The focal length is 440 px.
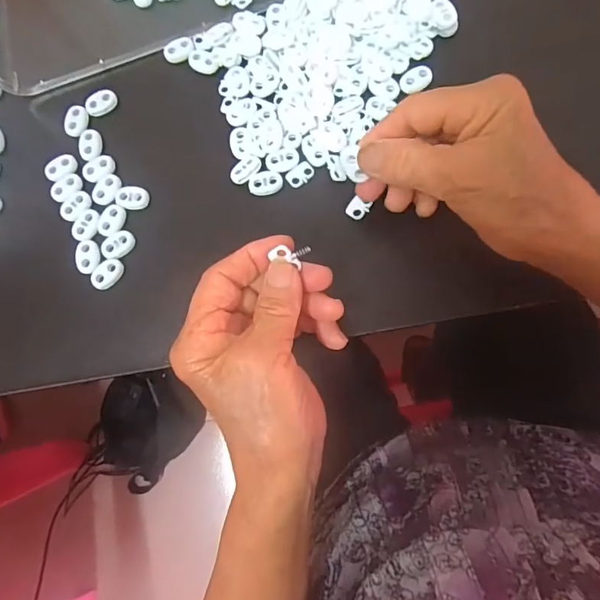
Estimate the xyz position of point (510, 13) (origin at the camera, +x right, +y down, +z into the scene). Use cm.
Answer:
(16.2, -22.2, 33.7)

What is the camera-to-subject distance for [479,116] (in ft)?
0.666

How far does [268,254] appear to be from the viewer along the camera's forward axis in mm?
232

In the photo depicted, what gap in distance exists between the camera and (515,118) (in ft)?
0.641

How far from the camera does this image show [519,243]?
21.0 cm

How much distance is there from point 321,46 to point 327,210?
0.113 metres

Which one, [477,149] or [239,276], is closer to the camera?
[477,149]

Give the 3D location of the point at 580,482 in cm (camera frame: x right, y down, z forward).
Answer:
(18.7, 12.1, 30.3)

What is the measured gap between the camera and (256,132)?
0.295 metres

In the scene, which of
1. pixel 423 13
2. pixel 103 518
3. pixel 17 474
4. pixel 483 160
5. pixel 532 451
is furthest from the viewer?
pixel 103 518

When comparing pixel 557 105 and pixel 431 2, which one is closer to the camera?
pixel 431 2

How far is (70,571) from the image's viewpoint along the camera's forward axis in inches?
35.90

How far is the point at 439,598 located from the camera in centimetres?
22.8

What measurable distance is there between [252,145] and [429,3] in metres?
0.153

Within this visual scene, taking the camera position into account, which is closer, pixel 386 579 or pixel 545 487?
pixel 386 579

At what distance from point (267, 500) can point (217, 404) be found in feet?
0.172

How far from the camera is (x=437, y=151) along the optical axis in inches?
8.35

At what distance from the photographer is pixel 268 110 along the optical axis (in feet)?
0.972

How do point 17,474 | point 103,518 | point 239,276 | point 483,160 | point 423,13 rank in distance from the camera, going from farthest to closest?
point 103,518 → point 17,474 → point 423,13 → point 239,276 → point 483,160

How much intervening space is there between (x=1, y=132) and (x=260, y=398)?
0.919ft

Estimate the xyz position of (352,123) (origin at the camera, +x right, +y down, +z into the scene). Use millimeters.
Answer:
(35, -117, 290)

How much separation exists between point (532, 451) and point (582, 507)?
0.170 ft

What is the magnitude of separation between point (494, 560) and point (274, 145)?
0.270 m
